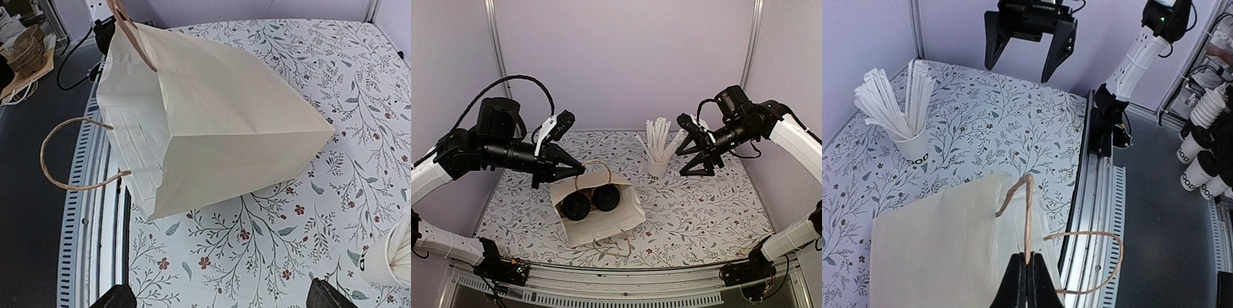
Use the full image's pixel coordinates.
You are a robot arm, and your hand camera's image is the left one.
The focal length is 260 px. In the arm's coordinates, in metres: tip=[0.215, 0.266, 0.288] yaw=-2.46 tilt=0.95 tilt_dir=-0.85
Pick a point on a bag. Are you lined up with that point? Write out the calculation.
Bag: pixel (207, 121)
Spot straight below the gripper: (230, 296)
Offset right in the picture: about -0.010 m
Offset up in the picture: about 0.132 m
Picture right, in the arm's axes = (cos(yaw), sin(yaw)) = (cos(-2.46), sin(-2.46)) = (-0.777, -0.630)
Picture up, in the arm's axes = (-sin(yaw), cos(yaw)) = (0.630, -0.777)
Move = offset right * picture right + offset up * picture up = -0.010 * (-0.777, -0.630) + 0.132 * (0.630, -0.777) = (0.091, -0.096) m
New position = tip + move = (0.215, 0.266) + (0.091, -0.096) = (0.306, 0.170) m
Distance to move = sqrt(0.091^2 + (-0.096)^2) = 0.132 m
Lined up (within 0.02 m)? 0.132 >= 0.02, so no
